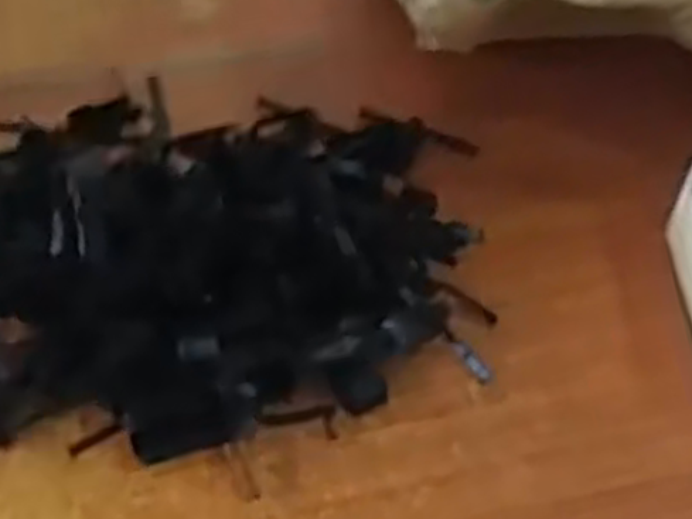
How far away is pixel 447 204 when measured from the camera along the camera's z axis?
2.154 ft

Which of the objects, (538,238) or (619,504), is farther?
(538,238)

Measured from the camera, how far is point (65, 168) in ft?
1.67

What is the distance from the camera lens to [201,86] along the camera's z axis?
0.75 meters

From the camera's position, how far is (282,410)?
52.7 cm

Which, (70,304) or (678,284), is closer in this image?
(70,304)

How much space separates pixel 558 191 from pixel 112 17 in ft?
1.17

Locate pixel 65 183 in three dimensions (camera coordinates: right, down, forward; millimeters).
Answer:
(-136, -37, 510)

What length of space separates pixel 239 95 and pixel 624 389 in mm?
325

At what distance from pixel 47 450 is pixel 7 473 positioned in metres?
0.02

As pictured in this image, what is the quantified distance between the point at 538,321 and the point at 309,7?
1.107 feet

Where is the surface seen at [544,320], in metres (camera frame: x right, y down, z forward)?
(0.108, 0.034, 0.598)

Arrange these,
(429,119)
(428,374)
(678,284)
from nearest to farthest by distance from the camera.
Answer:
(428,374), (678,284), (429,119)

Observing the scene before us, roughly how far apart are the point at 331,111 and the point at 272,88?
0.05 m

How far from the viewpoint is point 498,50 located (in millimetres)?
753

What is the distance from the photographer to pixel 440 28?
0.64m

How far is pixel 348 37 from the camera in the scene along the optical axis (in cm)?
78.5

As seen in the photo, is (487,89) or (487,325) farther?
(487,89)

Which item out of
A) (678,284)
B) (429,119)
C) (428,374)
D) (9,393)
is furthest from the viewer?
(429,119)

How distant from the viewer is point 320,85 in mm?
750

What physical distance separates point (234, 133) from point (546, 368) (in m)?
0.25

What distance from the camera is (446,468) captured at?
521 millimetres

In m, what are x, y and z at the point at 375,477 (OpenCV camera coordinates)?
(0.014, 0.105, 0.512)
